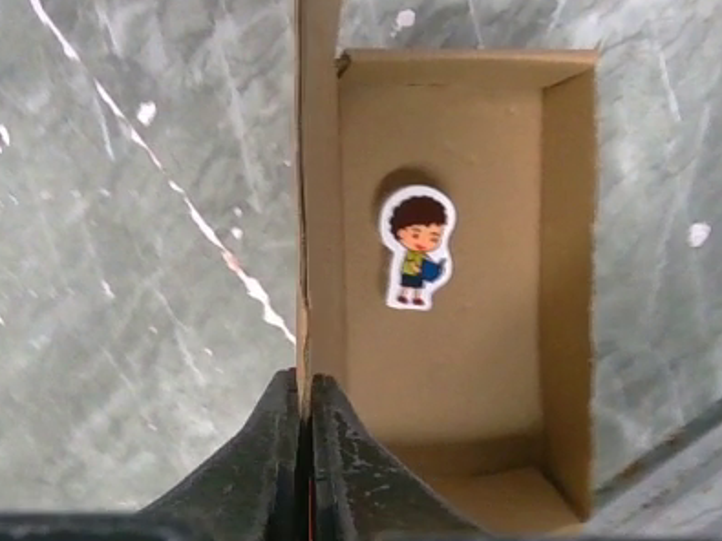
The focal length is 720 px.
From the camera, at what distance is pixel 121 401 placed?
0.300m

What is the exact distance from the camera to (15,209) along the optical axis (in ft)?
0.931

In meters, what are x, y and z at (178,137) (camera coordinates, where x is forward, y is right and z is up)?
(0.289, -0.075, 0.054)

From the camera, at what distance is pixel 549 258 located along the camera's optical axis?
308 mm

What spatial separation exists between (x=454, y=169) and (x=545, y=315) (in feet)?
0.243

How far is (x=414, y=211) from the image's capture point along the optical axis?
0.293m

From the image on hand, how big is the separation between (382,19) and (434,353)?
0.141 metres

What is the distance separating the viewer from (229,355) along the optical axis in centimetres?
30.4

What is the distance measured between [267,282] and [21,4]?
0.147m

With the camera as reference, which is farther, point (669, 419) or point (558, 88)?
point (669, 419)

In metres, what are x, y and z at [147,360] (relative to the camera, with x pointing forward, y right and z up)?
(0.299, -0.091, -0.039)

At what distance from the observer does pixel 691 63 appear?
1.034 feet

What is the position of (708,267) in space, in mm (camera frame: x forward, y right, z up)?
(329, 155, 1)

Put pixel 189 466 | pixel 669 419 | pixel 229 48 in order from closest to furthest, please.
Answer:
pixel 229 48
pixel 189 466
pixel 669 419

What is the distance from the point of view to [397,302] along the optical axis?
0.976ft

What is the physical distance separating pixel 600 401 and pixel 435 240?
0.370 feet

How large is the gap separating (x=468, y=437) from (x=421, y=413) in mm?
24

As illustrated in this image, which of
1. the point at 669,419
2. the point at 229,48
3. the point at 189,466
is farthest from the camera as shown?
the point at 669,419

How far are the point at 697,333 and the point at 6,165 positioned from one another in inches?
12.15

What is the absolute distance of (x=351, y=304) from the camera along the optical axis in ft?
0.998

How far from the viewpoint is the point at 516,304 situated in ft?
1.034

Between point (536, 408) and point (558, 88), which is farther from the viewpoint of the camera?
point (536, 408)
